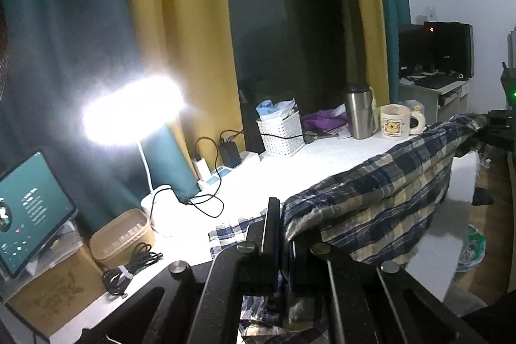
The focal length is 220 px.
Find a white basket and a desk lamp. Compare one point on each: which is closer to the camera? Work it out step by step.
White basket: pixel (289, 127), depth ~ 60.8 cm
Desk lamp: pixel (128, 114), depth ~ 30.4 cm
Depths: 30.4 < 60.8
Closer: desk lamp
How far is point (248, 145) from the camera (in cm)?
66.9
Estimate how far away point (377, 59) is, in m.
0.805
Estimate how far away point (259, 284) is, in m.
0.068
